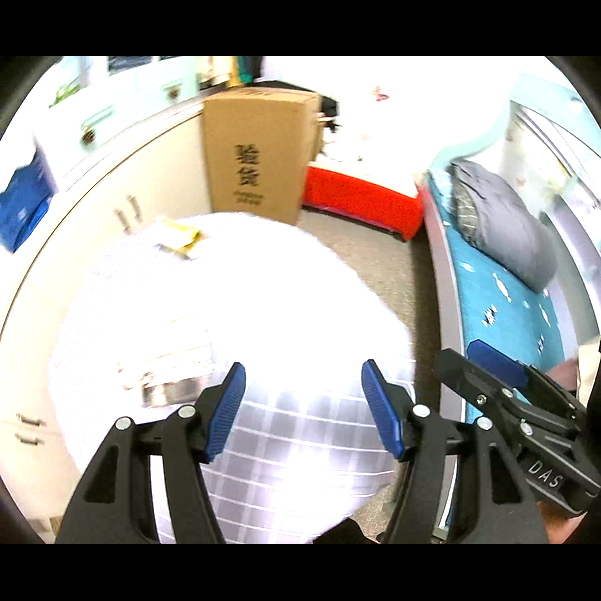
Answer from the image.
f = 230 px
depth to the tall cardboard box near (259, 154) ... 81.0 cm
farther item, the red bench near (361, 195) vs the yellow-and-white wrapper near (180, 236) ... the red bench
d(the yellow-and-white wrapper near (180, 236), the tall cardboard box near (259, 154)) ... 72.9 cm
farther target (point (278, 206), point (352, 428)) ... point (278, 206)
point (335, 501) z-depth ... 20.9 cm
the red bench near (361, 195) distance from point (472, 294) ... 85.7 cm
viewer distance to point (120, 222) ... 53.7 cm
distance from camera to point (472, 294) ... 79.2 cm
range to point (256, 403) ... 26.0 cm
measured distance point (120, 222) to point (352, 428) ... 83.3 cm
